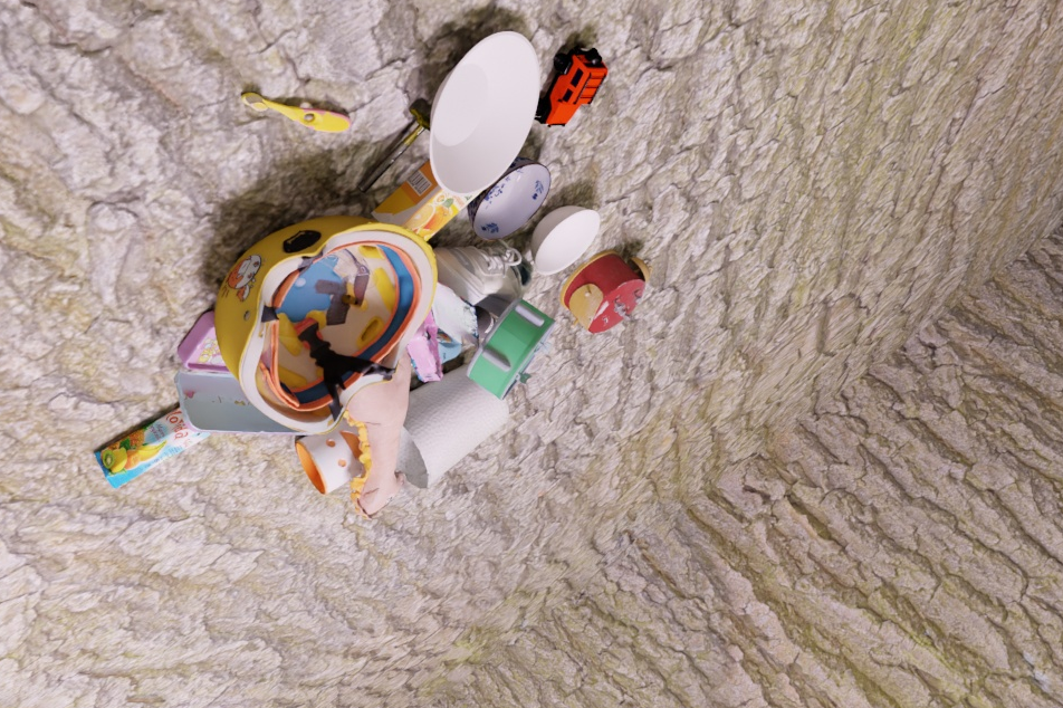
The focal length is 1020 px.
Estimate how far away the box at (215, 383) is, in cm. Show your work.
Endpoints: (208, 311), (294, 433)
Physical span: about 17.3 cm
Apparent span = sqrt((294 - 208)^2 + (433 - 311)^2) = 149 px
Depth = focal length * physical span / apparent span = 1020 * 17.3 / 149 = 118.4 cm
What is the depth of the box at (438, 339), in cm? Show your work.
Endpoints: (461, 298), (421, 381)
Physical span: about 11.2 cm
Apparent span = sqrt((461 - 421)^2 + (381 - 298)^2) = 92 px
Depth = focal length * physical span / apparent span = 1020 * 11.2 / 92 = 124.2 cm
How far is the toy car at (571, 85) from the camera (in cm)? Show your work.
Endpoints: (580, 45), (552, 126)
Physical span: about 9.6 cm
Apparent span = sqrt((580 - 552)^2 + (126 - 45)^2) = 86 px
Depth = focal length * physical span / apparent span = 1020 * 9.6 / 86 = 113.9 cm
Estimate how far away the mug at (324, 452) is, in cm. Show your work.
Endpoints: (300, 463), (358, 440)
Physical span: about 8.6 cm
Apparent span = sqrt((358 - 300)^2 + (463 - 440)^2) = 62 px
Depth = focal length * physical span / apparent span = 1020 * 8.6 / 62 = 141.5 cm
